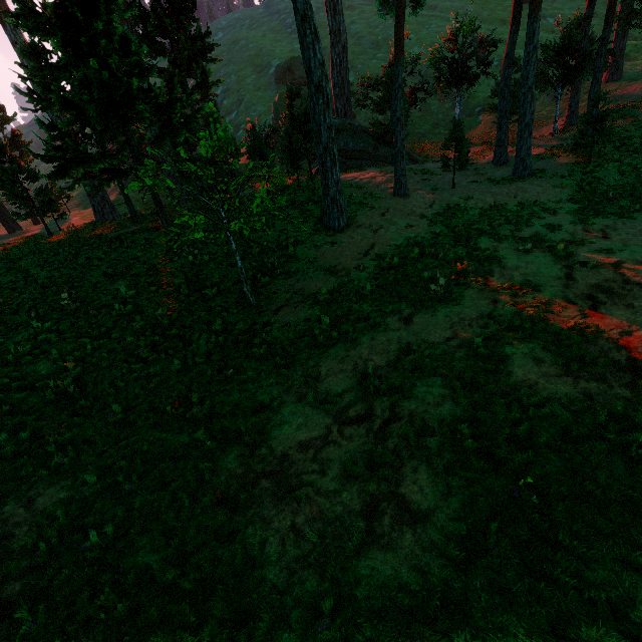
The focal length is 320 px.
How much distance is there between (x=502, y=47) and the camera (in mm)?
42250

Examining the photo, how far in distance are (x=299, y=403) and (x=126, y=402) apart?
479 cm

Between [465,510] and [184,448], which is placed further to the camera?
[184,448]

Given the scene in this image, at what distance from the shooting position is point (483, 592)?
3.64 metres

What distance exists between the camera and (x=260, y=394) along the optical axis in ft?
25.6

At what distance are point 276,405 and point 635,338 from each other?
754 cm

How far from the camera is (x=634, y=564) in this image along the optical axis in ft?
11.4

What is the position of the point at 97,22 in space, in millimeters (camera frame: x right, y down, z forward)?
(-6844, -9152, 9844)

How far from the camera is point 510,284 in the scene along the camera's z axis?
9.48 metres

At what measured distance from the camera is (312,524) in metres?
4.74

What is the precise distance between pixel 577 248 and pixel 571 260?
1470 mm

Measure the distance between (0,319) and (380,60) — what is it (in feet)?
176

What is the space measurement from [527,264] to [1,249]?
30.2 m

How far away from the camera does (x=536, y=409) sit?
5.41m

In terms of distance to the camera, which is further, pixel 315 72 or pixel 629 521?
pixel 315 72

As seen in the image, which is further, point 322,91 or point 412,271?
point 322,91

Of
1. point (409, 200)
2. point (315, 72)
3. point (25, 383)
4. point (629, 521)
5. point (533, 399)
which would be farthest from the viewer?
point (409, 200)

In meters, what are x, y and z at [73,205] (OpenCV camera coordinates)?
(-33.41, -15.66, 43.38)

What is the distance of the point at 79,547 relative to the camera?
514cm

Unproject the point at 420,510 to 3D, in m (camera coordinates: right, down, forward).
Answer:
(1.42, 2.68, 4.55)

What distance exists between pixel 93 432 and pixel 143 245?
1060 centimetres

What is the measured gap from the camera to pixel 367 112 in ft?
131

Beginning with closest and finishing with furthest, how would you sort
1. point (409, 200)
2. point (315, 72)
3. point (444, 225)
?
point (315, 72) → point (444, 225) → point (409, 200)
